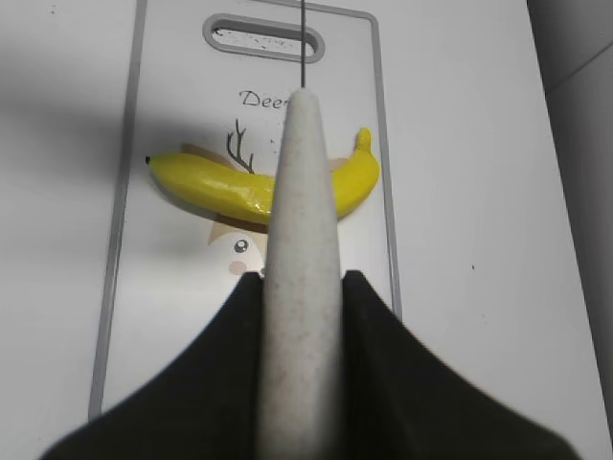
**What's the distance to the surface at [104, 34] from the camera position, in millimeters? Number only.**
400

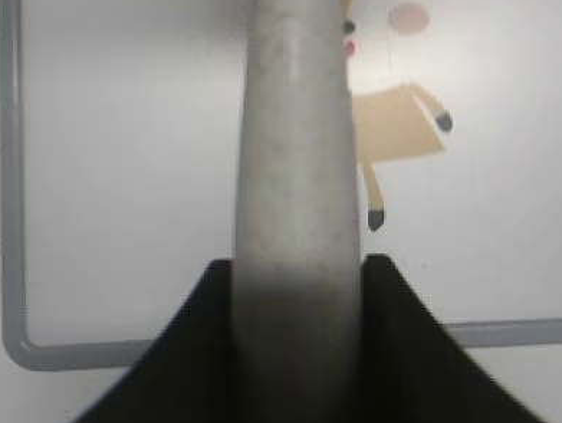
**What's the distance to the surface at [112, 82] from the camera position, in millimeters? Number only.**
237

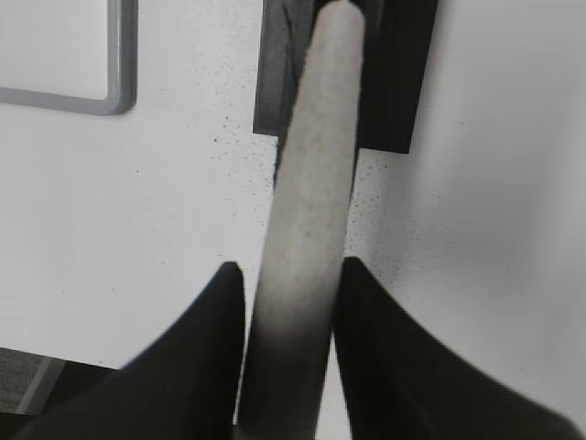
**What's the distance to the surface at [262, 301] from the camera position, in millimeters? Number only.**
95

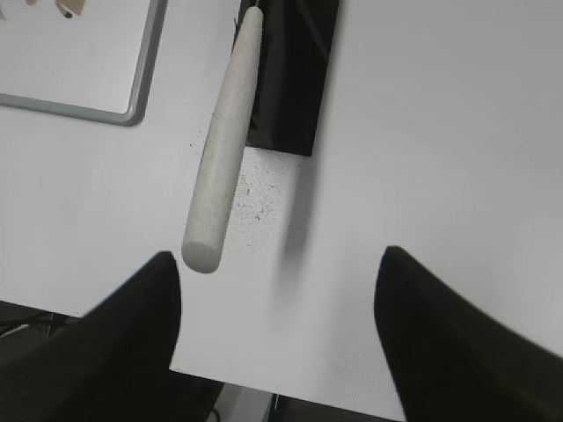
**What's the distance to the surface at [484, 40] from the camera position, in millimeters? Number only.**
346

